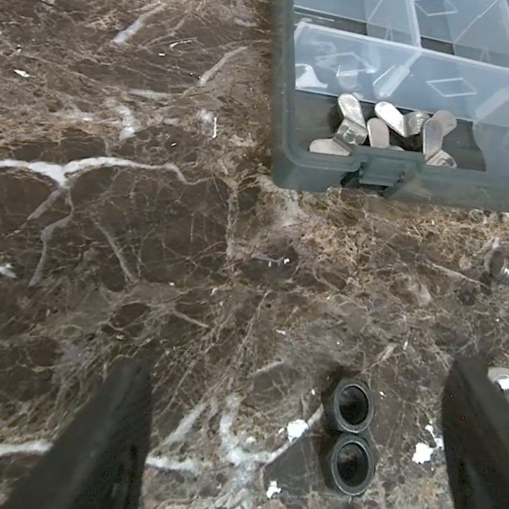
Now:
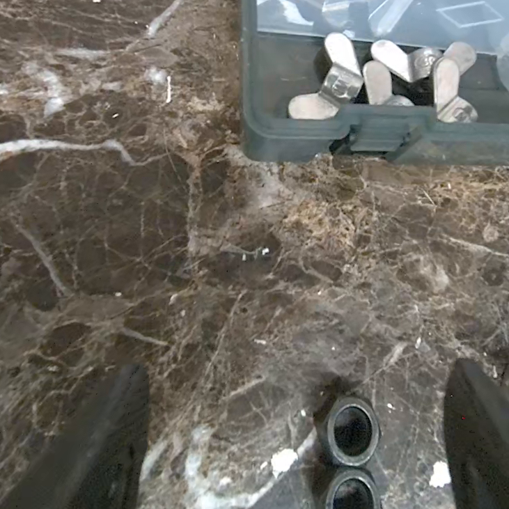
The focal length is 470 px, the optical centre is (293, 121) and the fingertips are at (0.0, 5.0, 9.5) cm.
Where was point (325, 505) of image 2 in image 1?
[330, 463]
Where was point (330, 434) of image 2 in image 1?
[335, 406]
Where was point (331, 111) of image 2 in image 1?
[343, 152]
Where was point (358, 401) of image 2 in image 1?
[358, 383]
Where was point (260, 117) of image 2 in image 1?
[294, 149]
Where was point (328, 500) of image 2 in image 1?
[332, 459]
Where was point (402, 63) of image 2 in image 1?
[398, 121]
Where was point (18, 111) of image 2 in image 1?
[99, 134]
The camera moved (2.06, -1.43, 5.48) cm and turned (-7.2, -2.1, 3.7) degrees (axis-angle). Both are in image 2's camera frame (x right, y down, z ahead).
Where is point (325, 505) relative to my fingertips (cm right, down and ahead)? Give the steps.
Match in image 1: (330, 463)
Lens distortion: small
Corrected for the turn = (330, 463) rotated by (7.2, 2.1, -3.7) degrees = (362, 378)
Parallax in y = 378 - 505 = -127 px
Pixels from centre = 378 - 121 = 257 px
Depth = (focal length * move down - pixels from centre * move ahead) / parallax = (470 * (-1.43) - 257 * 5.48) / (-127) = (-672.1 - 1408.36) / (-127) = -2080.46 / (-127) = 16.4 cm
Right of the camera: about 1.1 cm
Down from the camera: about 12.6 cm
From the fingertips = (right, down, depth) - fingertips = (1.1, 12.6, 16.4) - (0.0, 5.0, 9.5) = (1.1, 7.6, 6.9) cm
If I closed now, would that point be between the fingertips? no
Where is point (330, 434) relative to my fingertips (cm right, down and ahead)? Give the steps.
Match in image 1: (335, 406)
Lens distortion: small
Corrected for the turn = (335, 406) rotated by (7.2, 2.1, -3.7) degrees = (365, 328)
Parallax in y = 328 - 434 = -106 px
Pixels from centre = 328 - 121 = 207 px
Depth = (focal length * move down - pixels from centre * move ahead) / parallax = (470 * (-1.43) - 207 * 5.48) / (-106) = (-672.1 - 1134.36) / (-106) = -1806.46 / (-106) = 17.0 cm
Right of the camera: about 1.3 cm
Down from the camera: about 10.6 cm
From the fingertips = (right, down, depth) - fingertips = (1.3, 10.6, 17.0) - (0.0, 5.0, 9.5) = (1.3, 5.6, 7.5) cm
If I closed now, would that point be between the fingertips? no
